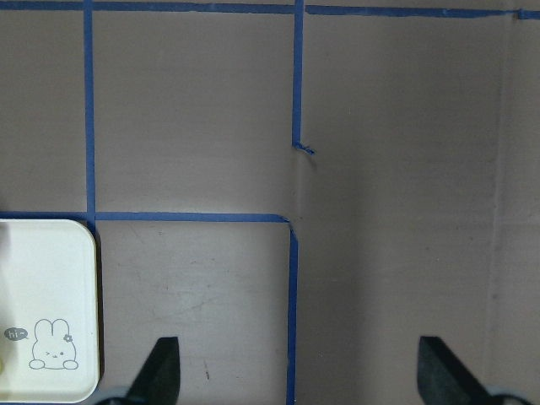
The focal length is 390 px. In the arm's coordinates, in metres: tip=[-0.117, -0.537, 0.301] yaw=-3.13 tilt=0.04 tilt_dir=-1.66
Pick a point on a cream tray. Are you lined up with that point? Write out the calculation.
Cream tray: at (41, 278)
Where the gripper would land: (281, 234)
Offset right in the image ≈ -0.287 m
Offset up in the image ≈ -0.050 m
Image right, in the arm's axes = (cos(yaw), sin(yaw)) = (cos(-3.13), sin(-3.13)) = (-1.000, -0.012)
Image up, in the arm's axes = (-sin(yaw), cos(yaw)) = (0.012, -1.000)
Move = offset right × image right + offset up × image up = -0.287 × (-1.000, -0.012) + (-0.050) × (0.012, -1.000) = (0.286, 0.053) m
Goal = tip + move = (-0.117, -0.537) + (0.286, 0.053) = (0.169, -0.484) m
Distance to move = √(0.286² + 0.053²) = 0.291 m
Lined up (within 0.02 m)? 0.291 ≥ 0.02, so no
